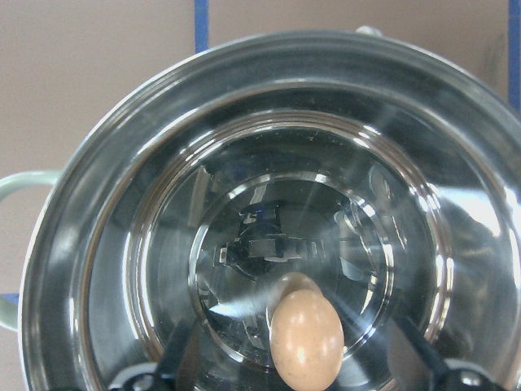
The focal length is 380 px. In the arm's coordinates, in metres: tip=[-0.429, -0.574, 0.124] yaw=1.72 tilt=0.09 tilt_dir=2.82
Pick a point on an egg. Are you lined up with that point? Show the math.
Egg: pixel (306, 334)
Going straight down, the gripper lands at: (275, 278)
Offset right in the image ≈ 0.014 m
Offset up in the image ≈ -0.021 m
Image right, in the arm's axes = (cos(yaw), sin(yaw)) = (cos(1.72), sin(1.72)) = (-0.149, 0.989)
Image up, in the arm's axes = (-sin(yaw), cos(yaw)) = (-0.989, -0.149)
Move = offset right · image right + offset up · image up = 0.014 · (-0.149, 0.989) + (-0.021) · (-0.989, -0.149) = (0.019, 0.017) m
Target = tip + move = (-0.429, -0.574) + (0.019, 0.017) = (-0.410, -0.557) m
Distance to move = √(0.019² + 0.017²) = 0.025 m
Lined up (within 0.02 m)? 0.025 ≥ 0.02, so no
